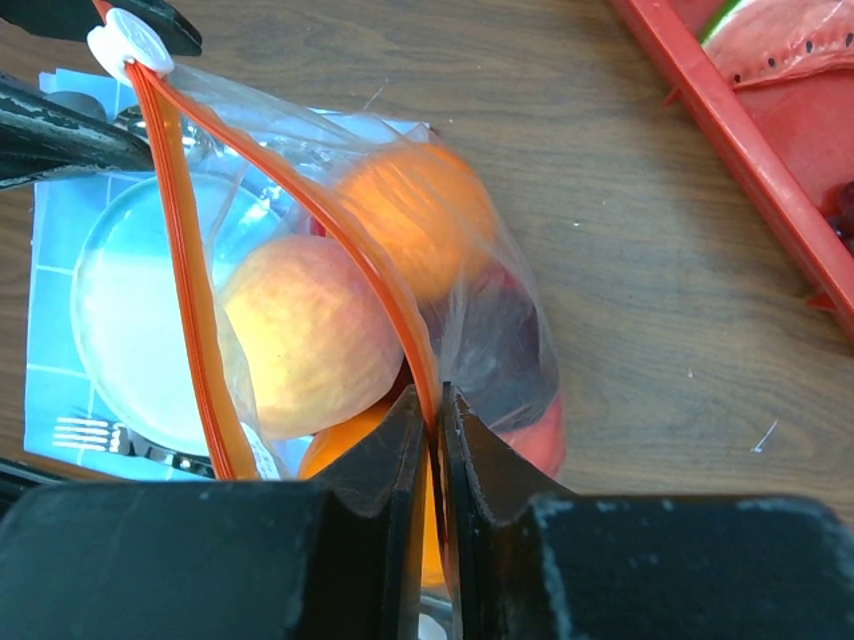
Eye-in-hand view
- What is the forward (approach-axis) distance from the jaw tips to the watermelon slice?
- 21.5 cm.
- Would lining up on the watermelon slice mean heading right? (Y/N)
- Y.
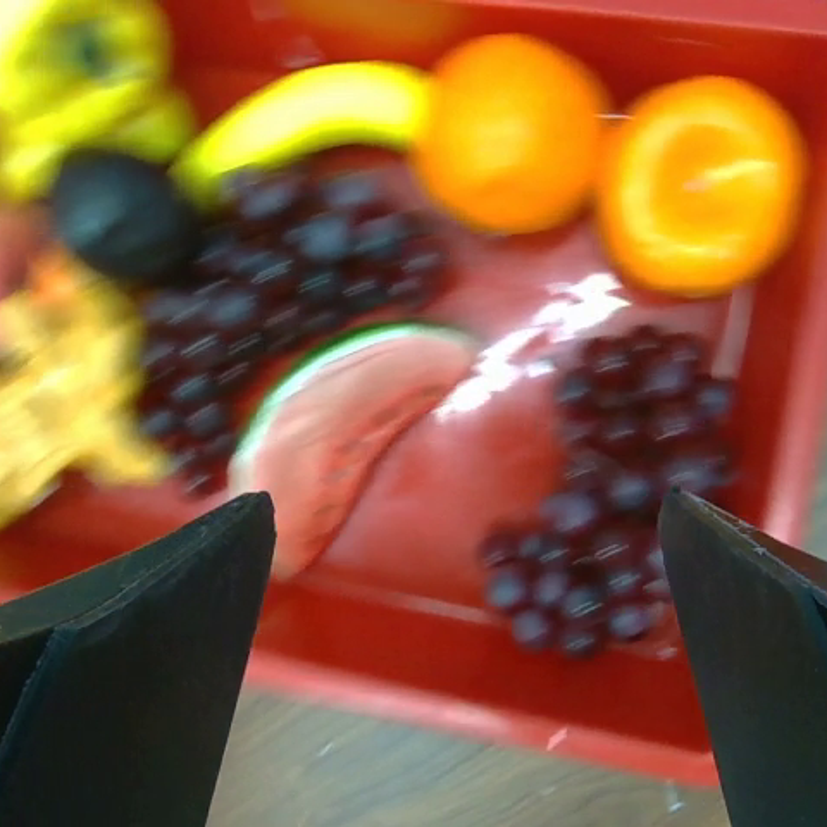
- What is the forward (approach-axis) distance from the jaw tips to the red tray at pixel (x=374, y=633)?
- 4.5 cm.
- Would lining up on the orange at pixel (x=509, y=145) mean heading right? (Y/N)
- Y.
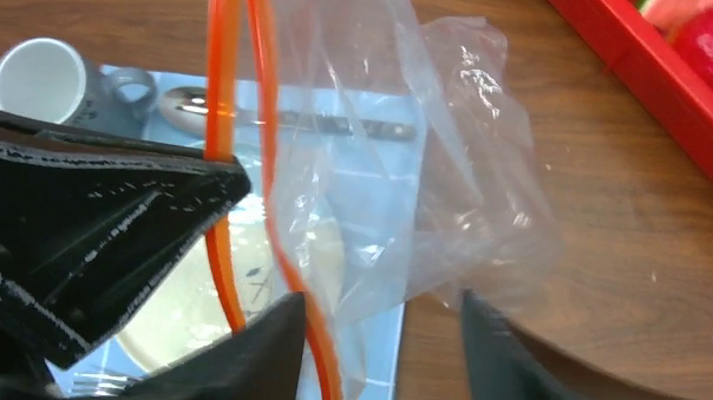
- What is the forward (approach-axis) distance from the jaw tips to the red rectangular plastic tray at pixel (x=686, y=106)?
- 18.6 cm.
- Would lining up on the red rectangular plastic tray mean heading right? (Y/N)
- Y.
